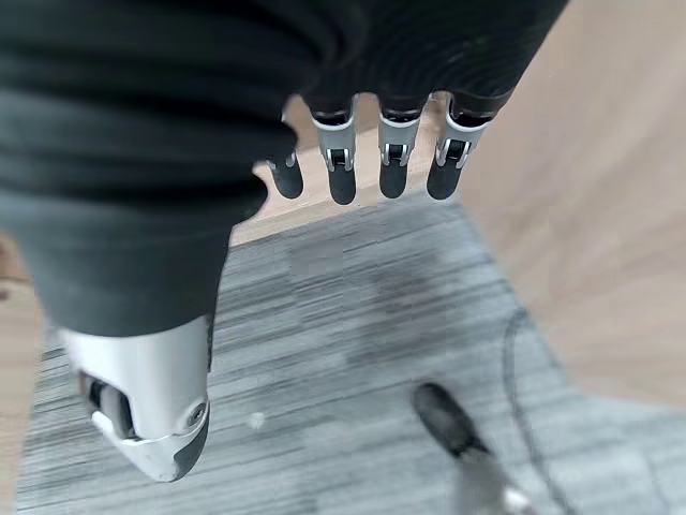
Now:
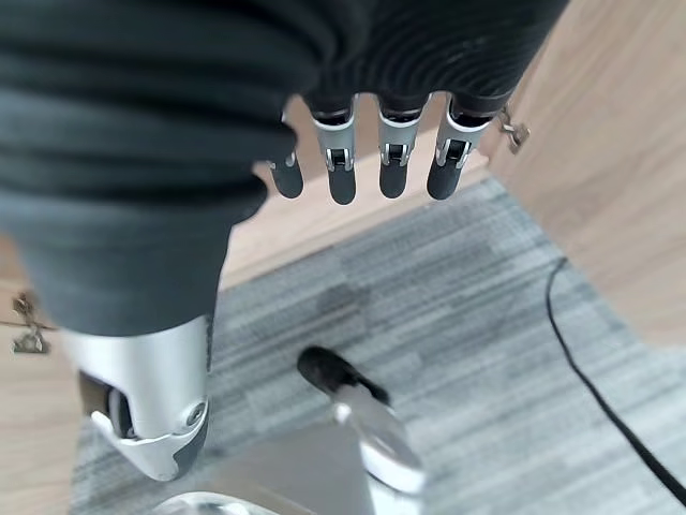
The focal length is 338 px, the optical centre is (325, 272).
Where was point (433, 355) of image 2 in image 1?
[358, 359]
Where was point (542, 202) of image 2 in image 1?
[493, 216]
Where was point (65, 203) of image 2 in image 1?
on the gripper
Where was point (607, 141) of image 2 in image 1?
[541, 160]
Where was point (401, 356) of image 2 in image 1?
[327, 356]
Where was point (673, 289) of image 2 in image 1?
[603, 337]
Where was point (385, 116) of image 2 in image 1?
on the gripper
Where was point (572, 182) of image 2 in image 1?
[515, 201]
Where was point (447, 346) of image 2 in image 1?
[374, 352]
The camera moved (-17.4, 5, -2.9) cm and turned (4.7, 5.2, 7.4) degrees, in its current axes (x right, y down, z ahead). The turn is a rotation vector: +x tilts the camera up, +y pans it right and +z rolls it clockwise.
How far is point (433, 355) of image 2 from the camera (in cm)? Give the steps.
Same point in image 1: (358, 359)
Lens distortion: small
Corrected for the turn = (358, 359) rotated by (-4.7, -5.2, -7.4) degrees = (341, 385)
Shift in x = 341 - 433 = -92 px
Pixels from centre = 341 - 325 = 16 px
Depth = (focal length * move right - pixels from centre * move ahead) / shift = (338 * (-17.4) - 16 * (-2.9)) / (-92) = (-5881.2 - (-46.4)) / (-92) = -5834.8 / (-92) = 63.4 cm
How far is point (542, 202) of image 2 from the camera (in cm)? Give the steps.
Same point in image 1: (493, 216)
Lens distortion: small
Corrected for the turn = (493, 216) rotated by (-4.7, -5.2, -7.4) degrees = (448, 228)
Shift in x = 448 - 542 = -94 px
Pixels from centre = 448 - 325 = 123 px
Depth = (focal length * move right - pixels from centre * move ahead) / shift = (338 * (-17.4) - 123 * (-2.9)) / (-94) = (-5881.2 - (-356.7)) / (-94) = -5524.5 / (-94) = 58.8 cm
